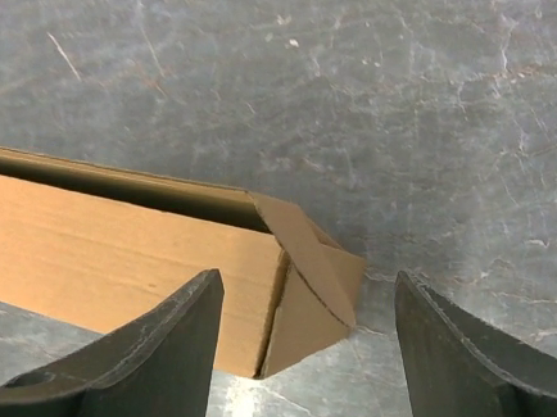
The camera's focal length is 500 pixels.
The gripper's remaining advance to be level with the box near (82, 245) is 5.7 cm.
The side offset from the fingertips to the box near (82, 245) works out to 10.4 cm left.
